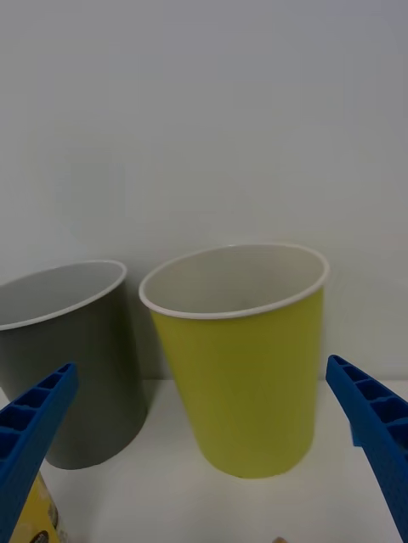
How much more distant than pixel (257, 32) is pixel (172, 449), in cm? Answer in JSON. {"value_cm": 6.6}
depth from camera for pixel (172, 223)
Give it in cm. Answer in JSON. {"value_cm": 47.6}
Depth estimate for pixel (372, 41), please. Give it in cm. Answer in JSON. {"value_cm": 35.2}
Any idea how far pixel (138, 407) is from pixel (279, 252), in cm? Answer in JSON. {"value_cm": 29.3}
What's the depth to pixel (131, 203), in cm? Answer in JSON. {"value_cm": 47.8}
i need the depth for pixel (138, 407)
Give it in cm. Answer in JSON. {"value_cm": 47.3}
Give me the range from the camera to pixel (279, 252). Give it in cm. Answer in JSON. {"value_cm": 43.4}
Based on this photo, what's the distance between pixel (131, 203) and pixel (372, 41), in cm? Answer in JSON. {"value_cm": 34.4}
